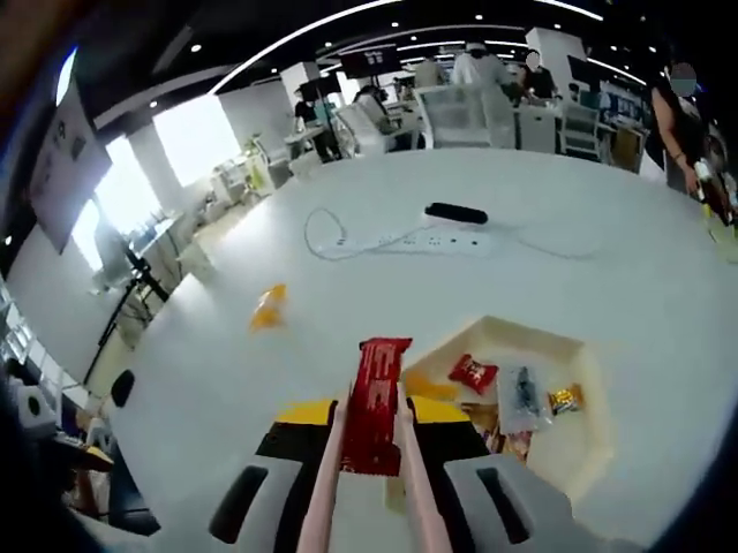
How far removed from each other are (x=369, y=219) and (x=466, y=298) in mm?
284

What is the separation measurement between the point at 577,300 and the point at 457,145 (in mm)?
1476

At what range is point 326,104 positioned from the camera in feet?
9.871

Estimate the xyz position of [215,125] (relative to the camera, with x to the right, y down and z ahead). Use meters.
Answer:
(-3.141, -3.209, 3.357)

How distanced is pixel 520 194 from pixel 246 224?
785mm

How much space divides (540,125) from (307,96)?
10.696 ft

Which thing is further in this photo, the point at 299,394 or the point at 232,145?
the point at 232,145

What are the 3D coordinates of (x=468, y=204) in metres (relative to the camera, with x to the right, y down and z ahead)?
(0.197, -0.165, 0.455)

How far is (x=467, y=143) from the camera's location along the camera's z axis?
1301 mm

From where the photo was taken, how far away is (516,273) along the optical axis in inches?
11.81

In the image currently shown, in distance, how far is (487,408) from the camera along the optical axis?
0.179m

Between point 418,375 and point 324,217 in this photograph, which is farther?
point 324,217

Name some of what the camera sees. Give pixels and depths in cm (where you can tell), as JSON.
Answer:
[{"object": "yellow snack", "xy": [268, 307], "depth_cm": 34.4}, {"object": "white power strip", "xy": [432, 240], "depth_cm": 39.6}, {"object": "cream container", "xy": [593, 444]}, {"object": "red snack packet", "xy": [375, 396], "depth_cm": 12.9}, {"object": "white table", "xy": [646, 254]}]

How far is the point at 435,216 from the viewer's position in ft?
1.436

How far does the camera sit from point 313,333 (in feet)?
1.041

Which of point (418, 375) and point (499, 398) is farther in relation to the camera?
point (418, 375)

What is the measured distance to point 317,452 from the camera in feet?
0.212

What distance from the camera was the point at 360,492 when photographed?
164 millimetres
